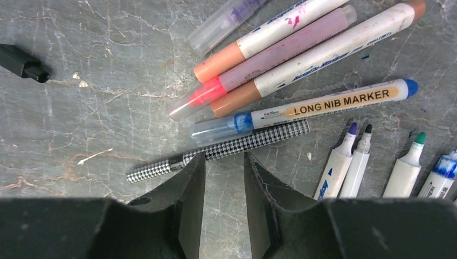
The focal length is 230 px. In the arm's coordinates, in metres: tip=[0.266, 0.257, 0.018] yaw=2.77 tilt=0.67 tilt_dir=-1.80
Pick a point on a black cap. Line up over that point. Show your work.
Black cap: at (18, 61)
Going straight down, the gripper lands at: (225, 154)
Offset right in the image ≈ -0.135 m
Offset up in the image ≈ 0.060 m
Image right, in the arm's axes = (cos(yaw), sin(yaw)) = (cos(2.77), sin(2.77)) = (-0.932, 0.363)
Image up, in the arm's axes = (-sin(yaw), cos(yaw)) = (-0.363, -0.932)
Move = offset right · image right + offset up · image up = -0.135 · (-0.932, 0.363) + 0.060 · (-0.363, -0.932) = (0.104, -0.105) m
New position = tip + move = (0.266, 0.257) + (0.104, -0.105) = (0.370, 0.152) m
Length of the move = √(0.104² + (-0.105)²) = 0.148 m
Lined up already (within 0.02 m)? 0.148 ≥ 0.02, so no
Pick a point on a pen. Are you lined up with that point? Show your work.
Pen: at (278, 133)
Going straight down, the gripper lands at: (225, 154)
Offset right in the image ≈ 0.032 m
Offset up in the image ≈ 0.016 m
Image right, in the arm's axes = (cos(yaw), sin(yaw)) = (cos(2.77), sin(2.77)) = (-0.932, 0.363)
Image up, in the arm's axes = (-sin(yaw), cos(yaw)) = (-0.363, -0.932)
Move = offset right · image right + offset up · image up = 0.032 · (-0.932, 0.363) + 0.016 · (-0.363, -0.932) = (-0.036, -0.003) m
New position = tip + move = (0.266, 0.257) + (-0.036, -0.003) = (0.230, 0.254) m
Length of the move = √((-0.036)² + (-0.003)²) = 0.036 m
Lined up (within 0.02 m)? 0.036 ≥ 0.02, so no
